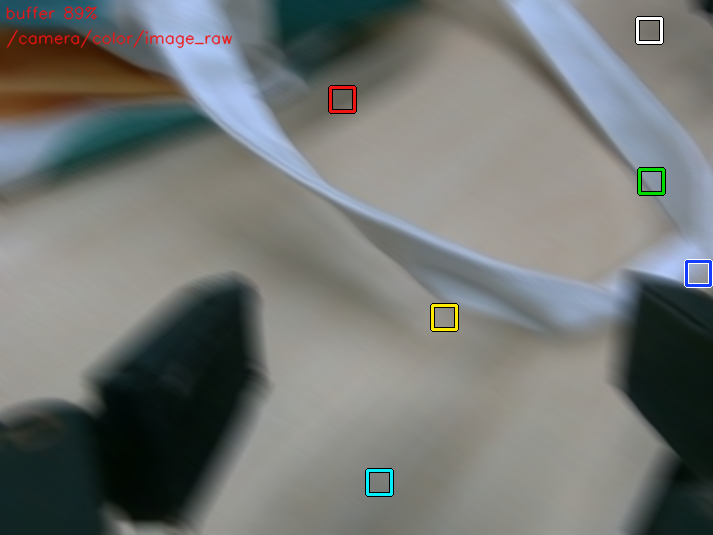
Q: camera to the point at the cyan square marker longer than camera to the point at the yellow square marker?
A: No
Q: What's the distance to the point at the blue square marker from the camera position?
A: 0.180 meters
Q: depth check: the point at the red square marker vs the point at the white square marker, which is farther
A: The point at the white square marker
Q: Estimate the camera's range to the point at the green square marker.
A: 0.208 meters
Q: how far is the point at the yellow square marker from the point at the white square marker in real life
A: 0.285 meters
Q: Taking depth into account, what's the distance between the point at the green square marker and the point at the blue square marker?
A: 0.050 meters
